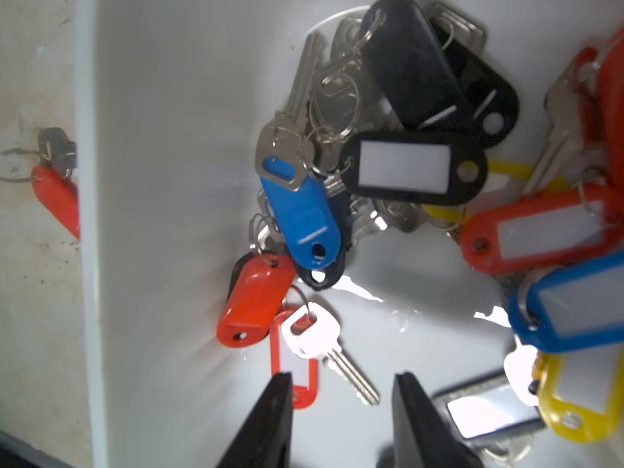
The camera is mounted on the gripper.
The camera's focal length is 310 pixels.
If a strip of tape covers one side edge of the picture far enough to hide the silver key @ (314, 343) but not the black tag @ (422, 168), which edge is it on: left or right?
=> Left
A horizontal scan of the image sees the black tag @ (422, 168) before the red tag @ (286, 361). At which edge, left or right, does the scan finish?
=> Left
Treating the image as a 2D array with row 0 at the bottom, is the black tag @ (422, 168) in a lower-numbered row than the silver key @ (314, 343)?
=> No
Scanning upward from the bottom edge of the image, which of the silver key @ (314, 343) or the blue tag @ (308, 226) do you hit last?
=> The blue tag
